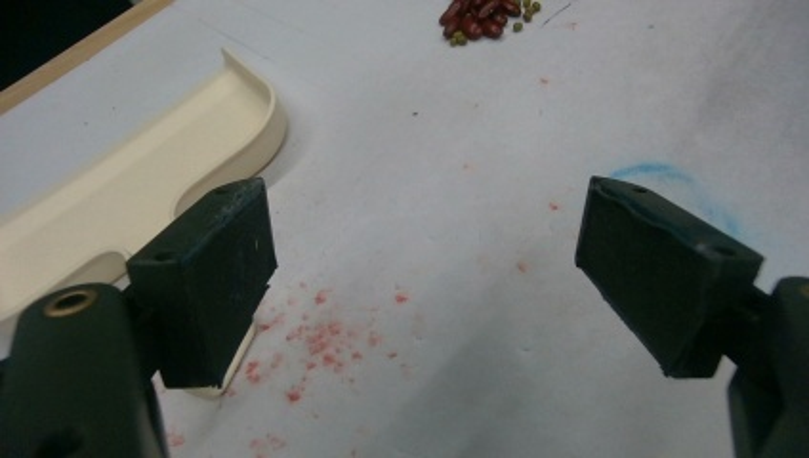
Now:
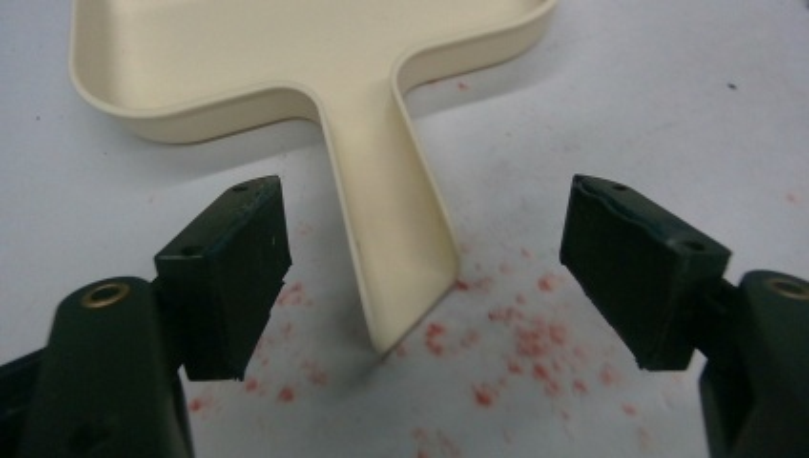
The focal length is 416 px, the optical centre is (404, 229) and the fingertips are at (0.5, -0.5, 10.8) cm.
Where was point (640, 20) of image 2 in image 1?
[348, 98]
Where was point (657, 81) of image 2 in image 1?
[367, 132]
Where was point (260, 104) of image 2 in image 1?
[94, 270]
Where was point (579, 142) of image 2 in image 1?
[325, 195]
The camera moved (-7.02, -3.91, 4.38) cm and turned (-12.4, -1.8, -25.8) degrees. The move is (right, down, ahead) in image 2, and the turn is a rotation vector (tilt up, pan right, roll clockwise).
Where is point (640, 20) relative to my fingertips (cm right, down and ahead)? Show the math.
In image 1: (348, 98)
Lens distortion: small
With the camera's turn undone = (348, 98) rotated by (12.4, 1.8, 25.8) degrees = (446, -17)
Shift in x = 446 − 640 = -194 px
Pixels from centre = 446 − 404 = 42 px
Depth = (focal length × move right − pixels from centre × move ahead) ÷ shift = (416 × (-7.02) − 42 × 4.38) ÷ (-194) = (-2920.32 − 183.96) ÷ (-194) = -3104.28 ÷ (-194) = 16.0 cm
Right of the camera ≈ 9.2 cm
Down from the camera ≈ -8.2 cm
Offset = (right, down, depth) − fingertips = (9.2, -8.2, 16.0) − (0.5, -0.5, 10.8) = (8.7, -7.7, 5.2) cm
If I closed now, would that point be between the fingertips? no
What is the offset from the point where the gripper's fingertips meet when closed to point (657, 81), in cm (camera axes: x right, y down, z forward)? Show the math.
In image 1: (367, 132)
Lens distortion: small
With the camera's turn undone = (367, 132) rotated by (12.4, 1.8, 25.8) degrees = (448, 29)
Shift in x = 448 − 657 = -209 px
Pixels from centre = 448 − 404 = 44 px
Depth = (focal length × move right − pixels from centre × move ahead) ÷ shift = (416 × (-7.02) − 44 × 4.38) ÷ (-209) = (-2920.32 − 192.72) ÷ (-209) = -3113.04 ÷ (-209) = 14.9 cm
Right of the camera ≈ 9.2 cm
Down from the camera ≈ -5.4 cm
Offset = (right, down, depth) − fingertips = (9.2, -5.4, 14.9) − (0.5, -0.5, 10.8) = (8.7, -4.9, 4.1) cm
If I closed now, would that point be between the fingertips? no
